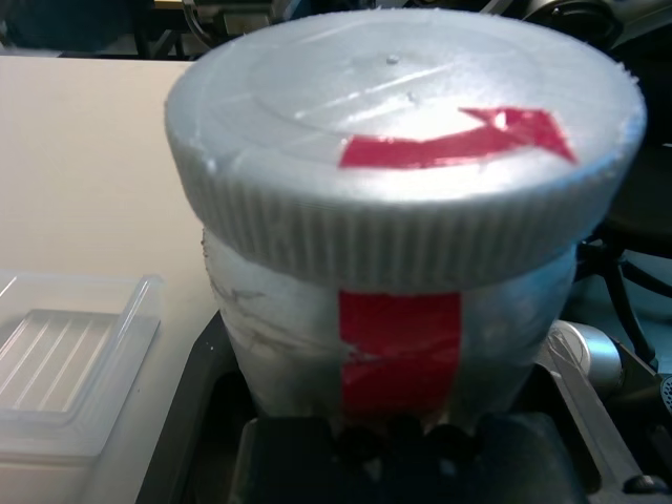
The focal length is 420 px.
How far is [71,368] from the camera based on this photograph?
9.10 inches

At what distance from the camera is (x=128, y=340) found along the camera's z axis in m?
0.248

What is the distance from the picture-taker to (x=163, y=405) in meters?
0.221

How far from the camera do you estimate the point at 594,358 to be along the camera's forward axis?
1.136ft

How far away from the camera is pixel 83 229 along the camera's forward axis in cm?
32.4

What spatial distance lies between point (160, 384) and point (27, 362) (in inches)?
2.95

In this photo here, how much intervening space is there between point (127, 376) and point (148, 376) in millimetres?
11

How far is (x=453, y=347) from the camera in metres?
0.061

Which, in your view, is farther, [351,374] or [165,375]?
[165,375]

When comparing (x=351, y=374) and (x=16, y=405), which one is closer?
(x=351, y=374)

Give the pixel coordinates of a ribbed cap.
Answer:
(405,156)

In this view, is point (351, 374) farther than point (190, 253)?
No

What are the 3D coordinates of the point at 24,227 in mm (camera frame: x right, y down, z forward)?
(-238, -20, 315)

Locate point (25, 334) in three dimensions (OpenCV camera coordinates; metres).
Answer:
(-0.184, 0.048, 0.244)

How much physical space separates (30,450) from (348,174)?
0.757ft

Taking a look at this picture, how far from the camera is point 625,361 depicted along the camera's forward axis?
0.346 meters

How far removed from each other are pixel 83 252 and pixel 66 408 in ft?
0.426

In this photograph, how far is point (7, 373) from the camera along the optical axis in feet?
0.737
